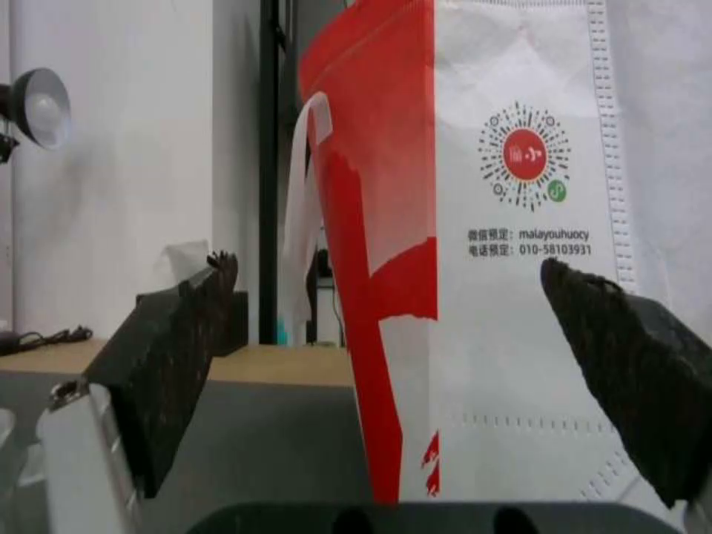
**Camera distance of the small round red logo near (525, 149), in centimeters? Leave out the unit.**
18.3

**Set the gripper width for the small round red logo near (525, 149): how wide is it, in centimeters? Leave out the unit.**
2.2

